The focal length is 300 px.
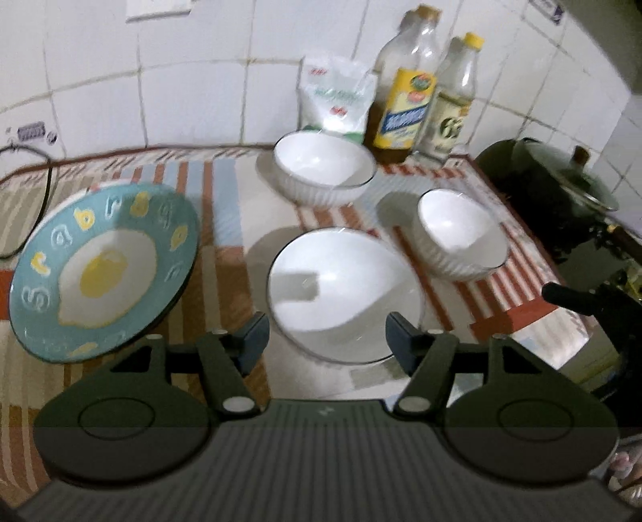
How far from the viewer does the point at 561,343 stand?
0.286 meters

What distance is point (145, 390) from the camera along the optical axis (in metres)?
0.058

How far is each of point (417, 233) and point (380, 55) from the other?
28.6 centimetres

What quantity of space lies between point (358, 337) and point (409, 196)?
0.828ft

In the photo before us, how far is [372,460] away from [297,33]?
44.0 centimetres

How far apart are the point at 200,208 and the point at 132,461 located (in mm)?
318

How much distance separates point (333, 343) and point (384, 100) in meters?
0.348

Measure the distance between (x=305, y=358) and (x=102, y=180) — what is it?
361 mm

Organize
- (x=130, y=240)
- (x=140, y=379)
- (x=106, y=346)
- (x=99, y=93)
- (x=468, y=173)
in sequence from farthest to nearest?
(x=468, y=173), (x=99, y=93), (x=130, y=240), (x=106, y=346), (x=140, y=379)

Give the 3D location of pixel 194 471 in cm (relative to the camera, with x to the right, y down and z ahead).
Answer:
(-2.3, 3.9, 3.8)

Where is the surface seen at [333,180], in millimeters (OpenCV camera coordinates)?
(13, -88, 389)

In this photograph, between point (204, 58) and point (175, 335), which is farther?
point (204, 58)

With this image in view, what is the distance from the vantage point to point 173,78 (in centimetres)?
32.6

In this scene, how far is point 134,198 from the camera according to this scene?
0.267 m

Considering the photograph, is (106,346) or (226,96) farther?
(226,96)

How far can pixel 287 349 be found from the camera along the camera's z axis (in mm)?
236

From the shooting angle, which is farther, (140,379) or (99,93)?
(99,93)

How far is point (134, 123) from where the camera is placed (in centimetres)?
35.2

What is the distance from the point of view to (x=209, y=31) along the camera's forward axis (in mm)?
294

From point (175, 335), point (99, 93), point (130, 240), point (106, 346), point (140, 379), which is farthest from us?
point (99, 93)

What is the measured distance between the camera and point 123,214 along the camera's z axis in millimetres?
263

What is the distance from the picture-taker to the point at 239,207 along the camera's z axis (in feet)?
1.105

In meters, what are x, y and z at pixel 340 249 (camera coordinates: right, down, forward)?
(0.015, 0.002, 0.267)
